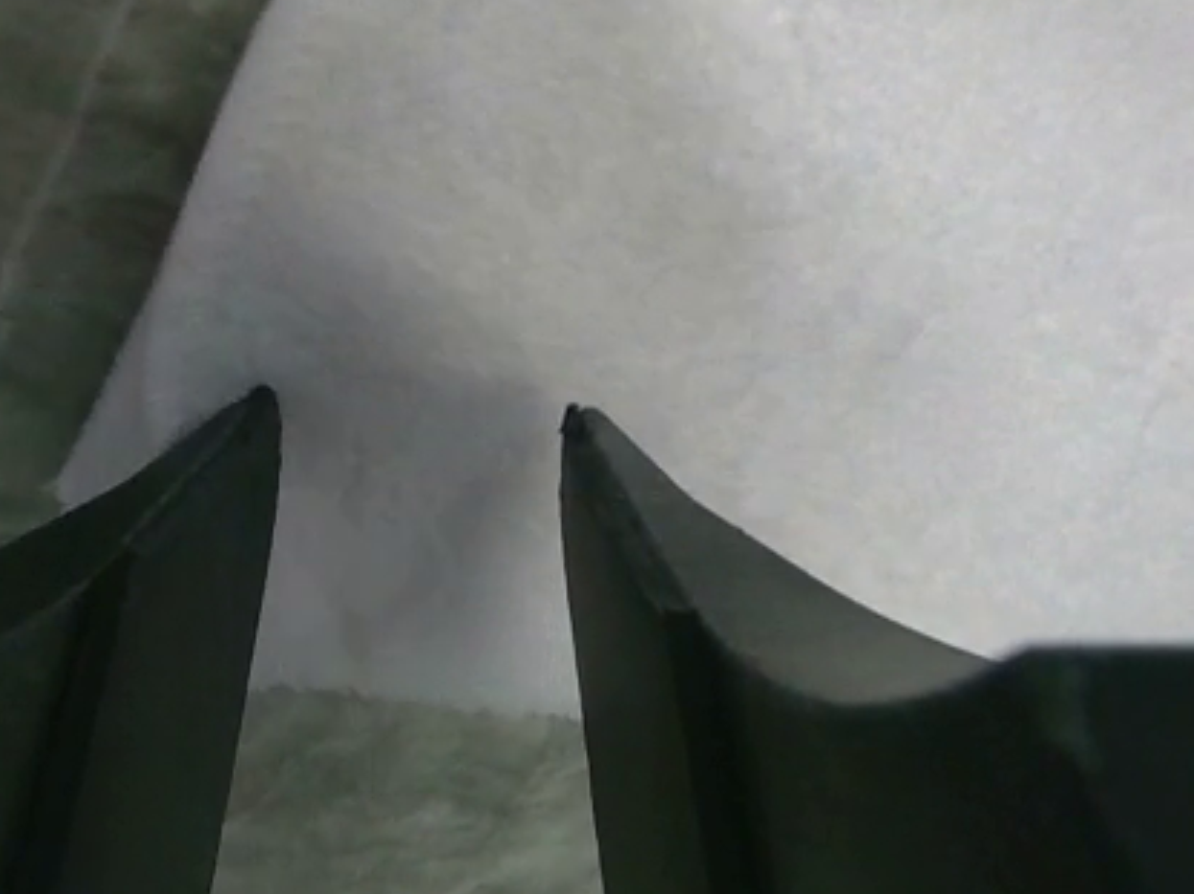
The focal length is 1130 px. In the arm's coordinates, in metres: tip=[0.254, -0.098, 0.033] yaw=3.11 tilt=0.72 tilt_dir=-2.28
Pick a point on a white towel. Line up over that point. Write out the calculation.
White towel: pixel (818, 44)
Spot straight below the gripper: (363, 382)
Offset right in the picture ≈ 0.067 m
Offset up in the picture ≈ 0.047 m
Picture right, in the arm's axes = (cos(yaw), sin(yaw)) = (cos(3.11), sin(3.11)) = (-1.000, 0.032)
Picture up, in the arm's axes = (-sin(yaw), cos(yaw)) = (-0.032, -1.000)
Move = offset right × picture right + offset up × picture up = 0.067 × (-1.000, 0.032) + 0.047 × (-0.032, -1.000) = (-0.069, -0.045) m
Target = tip + move = (0.254, -0.098) + (-0.069, -0.045) = (0.185, -0.143) m
Length of the move = √((-0.069)² + (-0.045)²) = 0.082 m
Lined up before moving (within 0.02 m)? 0.082 ≥ 0.02, so no
